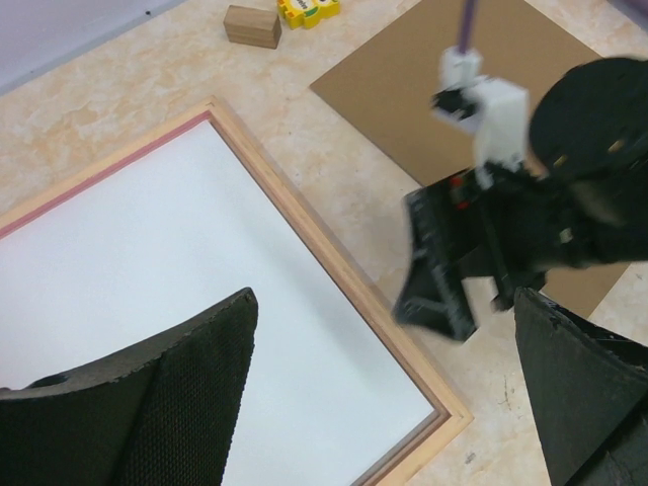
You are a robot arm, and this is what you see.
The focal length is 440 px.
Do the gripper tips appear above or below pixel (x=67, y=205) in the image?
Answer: below
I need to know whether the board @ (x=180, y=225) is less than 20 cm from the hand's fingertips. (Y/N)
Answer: N
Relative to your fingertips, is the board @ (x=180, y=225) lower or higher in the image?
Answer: higher
